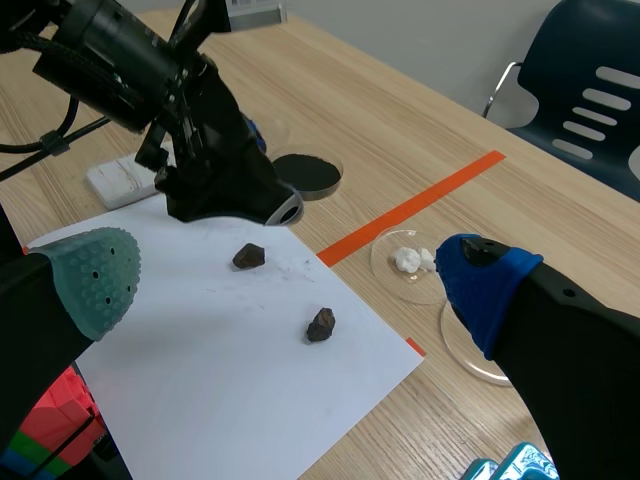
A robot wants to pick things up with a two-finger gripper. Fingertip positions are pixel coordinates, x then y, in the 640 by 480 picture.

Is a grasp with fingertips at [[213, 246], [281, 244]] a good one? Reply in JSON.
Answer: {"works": false, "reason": "slips"}

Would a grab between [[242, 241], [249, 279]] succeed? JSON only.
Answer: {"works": true}

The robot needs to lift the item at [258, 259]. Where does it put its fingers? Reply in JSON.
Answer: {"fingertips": [[252, 236], [253, 284]]}

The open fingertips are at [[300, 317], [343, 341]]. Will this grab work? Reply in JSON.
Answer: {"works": true}

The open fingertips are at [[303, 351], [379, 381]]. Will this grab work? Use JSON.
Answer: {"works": false, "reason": "misses"}

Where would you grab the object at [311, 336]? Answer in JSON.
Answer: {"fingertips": [[303, 316], [340, 343]]}

